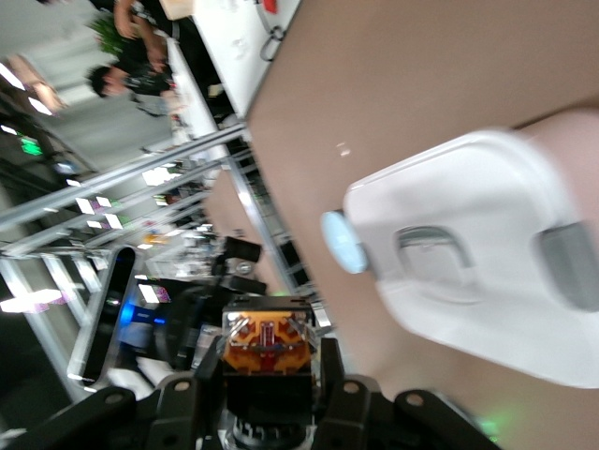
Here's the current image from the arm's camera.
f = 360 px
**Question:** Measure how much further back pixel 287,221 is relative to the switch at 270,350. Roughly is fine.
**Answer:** About 1.32m

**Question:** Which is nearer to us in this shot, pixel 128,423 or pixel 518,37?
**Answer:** Pixel 128,423

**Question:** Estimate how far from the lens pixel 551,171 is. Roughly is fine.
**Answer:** About 0.27m

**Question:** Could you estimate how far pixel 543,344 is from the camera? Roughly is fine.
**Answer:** About 0.33m

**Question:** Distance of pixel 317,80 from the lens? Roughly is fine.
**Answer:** About 0.78m

